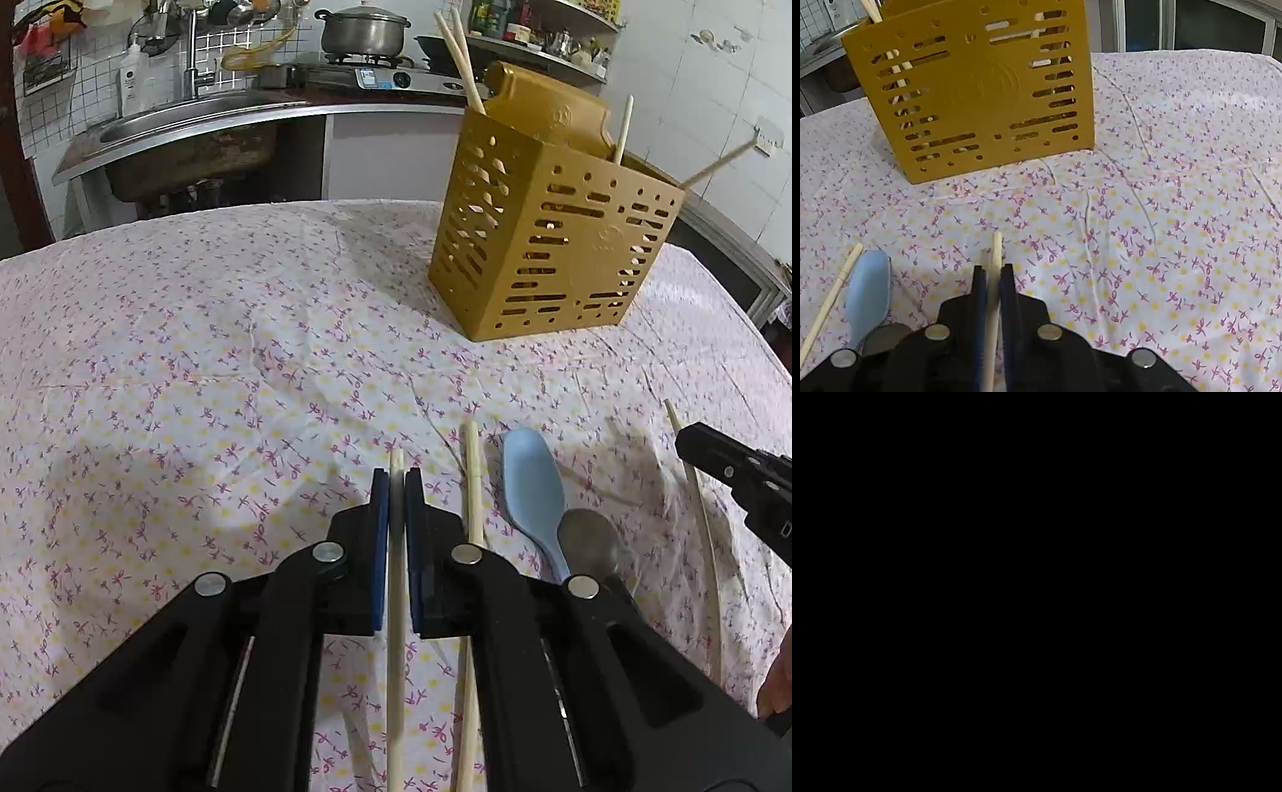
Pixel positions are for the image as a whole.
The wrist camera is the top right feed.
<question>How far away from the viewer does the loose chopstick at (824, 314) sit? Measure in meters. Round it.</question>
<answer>Estimated at 0.15 m.</answer>
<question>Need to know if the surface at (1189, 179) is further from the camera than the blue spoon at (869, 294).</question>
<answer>Yes.</answer>
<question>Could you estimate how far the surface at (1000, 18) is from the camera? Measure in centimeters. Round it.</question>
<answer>Approximately 16 cm.</answer>
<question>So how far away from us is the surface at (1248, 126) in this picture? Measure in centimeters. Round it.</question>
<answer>Estimated at 23 cm.</answer>
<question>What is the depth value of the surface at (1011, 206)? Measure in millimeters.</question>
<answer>Its depth is about 202 mm.</answer>
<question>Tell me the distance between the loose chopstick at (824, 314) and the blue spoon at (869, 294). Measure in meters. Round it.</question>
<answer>About 0.04 m apart.</answer>
